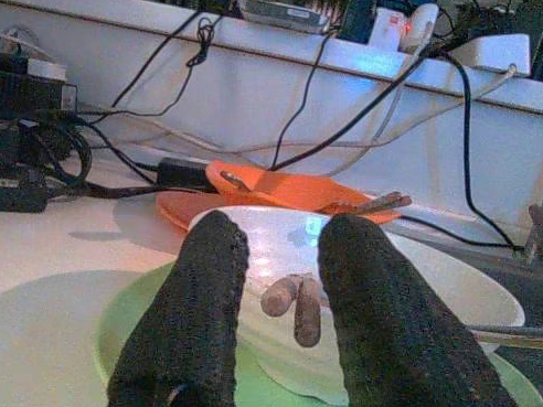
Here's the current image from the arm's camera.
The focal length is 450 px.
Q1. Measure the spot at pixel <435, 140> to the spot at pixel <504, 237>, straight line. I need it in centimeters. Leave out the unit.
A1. 16.6

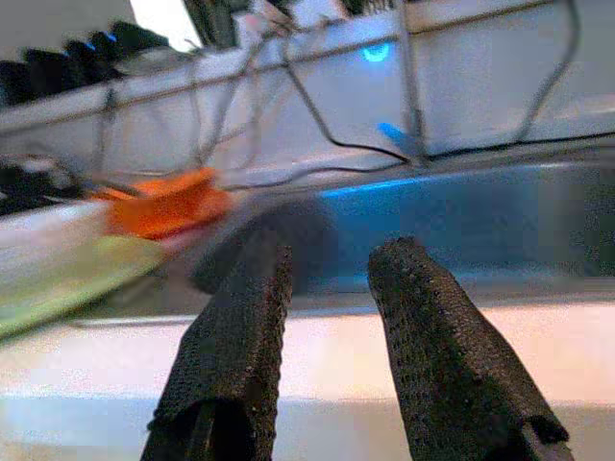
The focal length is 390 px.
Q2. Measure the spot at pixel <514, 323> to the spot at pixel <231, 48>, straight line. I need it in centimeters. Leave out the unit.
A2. 66.9

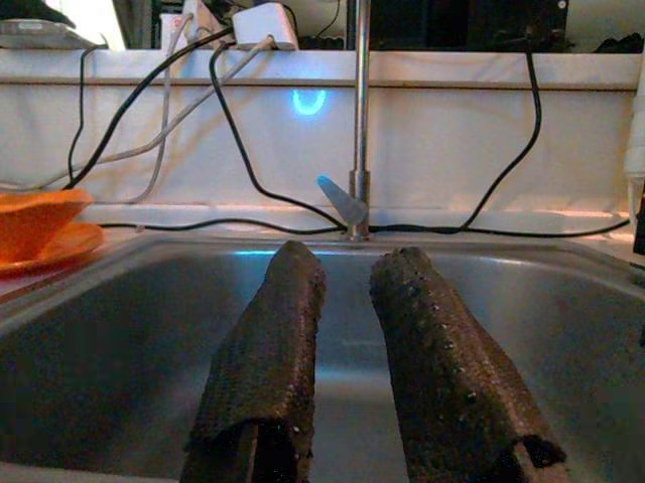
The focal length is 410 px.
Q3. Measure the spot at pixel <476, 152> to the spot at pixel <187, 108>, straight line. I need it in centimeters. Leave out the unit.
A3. 36.6

